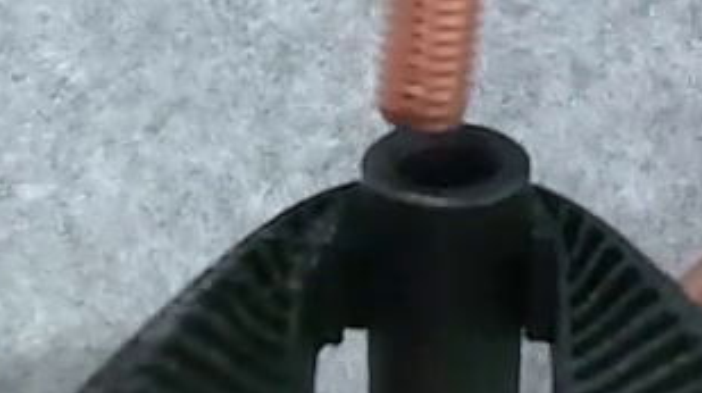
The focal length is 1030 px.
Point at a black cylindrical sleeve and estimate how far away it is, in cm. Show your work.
Position in the image: (444, 346)
Edge pixels: (355, 291), (530, 291)
Span in pixels = 530 - 355 = 175 px
Actual span ≈ 2.1 cm
Depth = focal length · actual span / span in pixels = 1030 · 2.1 / 175 = 12.4 cm
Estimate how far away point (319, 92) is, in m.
0.258
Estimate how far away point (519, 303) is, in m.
0.124
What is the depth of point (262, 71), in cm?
26.4
